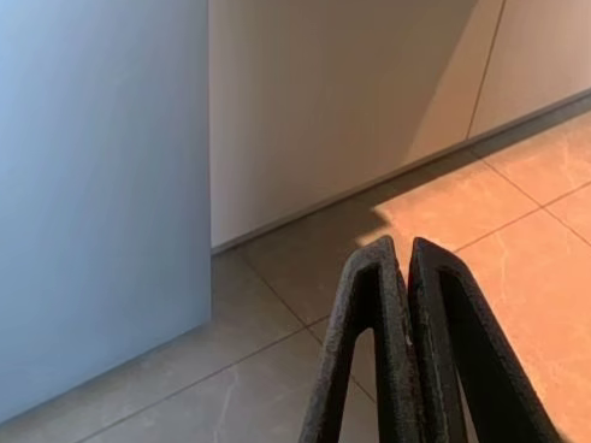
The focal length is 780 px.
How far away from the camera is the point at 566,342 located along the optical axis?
131.4cm

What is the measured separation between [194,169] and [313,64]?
0.26 meters

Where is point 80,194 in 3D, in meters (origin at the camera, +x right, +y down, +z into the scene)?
(-0.260, -0.032, 0.959)

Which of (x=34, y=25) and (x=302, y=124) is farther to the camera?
(x=302, y=124)

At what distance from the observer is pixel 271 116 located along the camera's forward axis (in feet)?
3.89

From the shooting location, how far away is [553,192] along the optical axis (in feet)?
5.24

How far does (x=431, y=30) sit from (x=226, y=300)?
0.56 meters

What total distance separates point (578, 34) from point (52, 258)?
112.9 cm

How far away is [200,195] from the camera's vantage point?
1.08m

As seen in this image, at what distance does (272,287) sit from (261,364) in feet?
0.54

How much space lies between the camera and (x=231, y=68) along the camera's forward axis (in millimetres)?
1079

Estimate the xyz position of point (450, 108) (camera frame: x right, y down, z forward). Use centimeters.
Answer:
(28.8, -20.9, 146.1)

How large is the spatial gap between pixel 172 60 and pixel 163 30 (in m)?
0.04

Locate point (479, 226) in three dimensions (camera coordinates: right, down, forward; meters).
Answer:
(0.357, 0.010, 1.510)

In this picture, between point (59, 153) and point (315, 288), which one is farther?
point (315, 288)

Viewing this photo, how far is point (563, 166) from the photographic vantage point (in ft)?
5.44

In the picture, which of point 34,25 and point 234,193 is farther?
point 234,193

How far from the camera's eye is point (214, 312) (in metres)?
1.31

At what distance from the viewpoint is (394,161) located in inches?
56.99

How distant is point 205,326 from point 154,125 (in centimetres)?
43.2

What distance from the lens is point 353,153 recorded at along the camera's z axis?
1.36 meters
